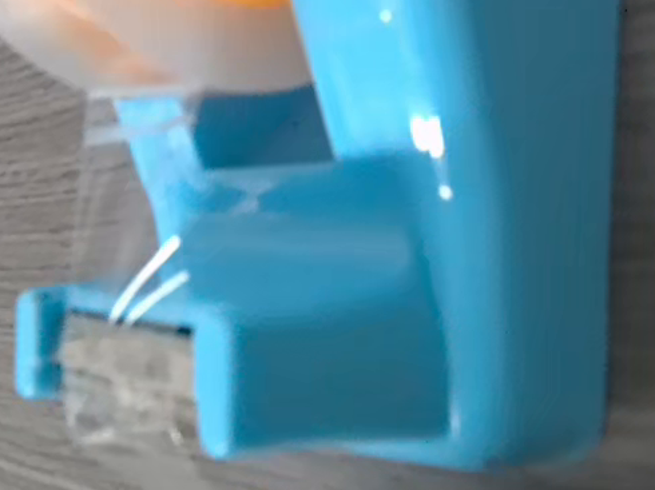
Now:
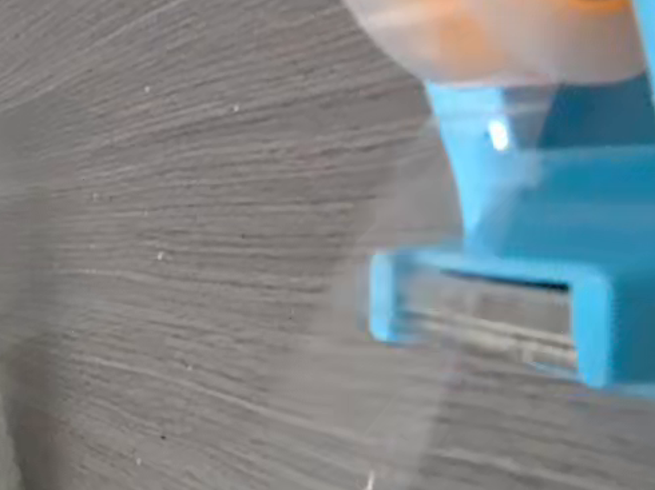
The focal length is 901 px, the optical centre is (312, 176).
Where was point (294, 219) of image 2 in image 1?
[35, 249]
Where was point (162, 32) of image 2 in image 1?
out of view
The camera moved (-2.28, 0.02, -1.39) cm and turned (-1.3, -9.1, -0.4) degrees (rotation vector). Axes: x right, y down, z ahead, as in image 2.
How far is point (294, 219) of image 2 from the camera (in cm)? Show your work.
Match in image 1: (35, 249)
Lens distortion: small
With the camera's turn undone = (35, 249) rotated by (1.3, 9.1, 0.4) degrees = (185, 225)
Disparity in x = 185 - 294 = -109 px
Pixels from centre = 185 - 312 = -127 px
Depth = (focal length * move right - pixels from centre * move ahead) / disparity = (901 * (-2.28) - (-127) * (-1.39)) / (-109) = (-2054.28 - 176.53) / (-109) = -2230.81 / (-109) = 20.5 cm
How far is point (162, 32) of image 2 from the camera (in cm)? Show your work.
Match in image 1: out of view, so can't triangulate
Estimated depth: about 26.8 cm
